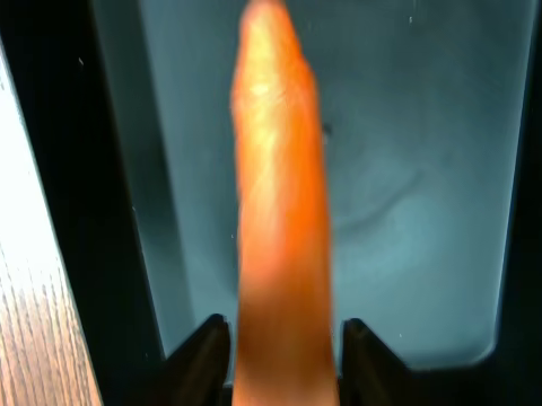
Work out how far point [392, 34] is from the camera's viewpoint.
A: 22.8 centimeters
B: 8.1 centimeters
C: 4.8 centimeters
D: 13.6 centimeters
D
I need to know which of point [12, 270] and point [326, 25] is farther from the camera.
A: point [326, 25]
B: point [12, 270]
B
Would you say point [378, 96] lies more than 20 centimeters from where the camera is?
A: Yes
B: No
B
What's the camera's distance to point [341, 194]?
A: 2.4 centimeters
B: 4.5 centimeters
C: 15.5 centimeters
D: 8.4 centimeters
C
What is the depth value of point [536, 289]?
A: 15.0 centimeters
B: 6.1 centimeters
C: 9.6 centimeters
A
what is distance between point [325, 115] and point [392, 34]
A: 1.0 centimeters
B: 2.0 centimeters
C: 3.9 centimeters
C
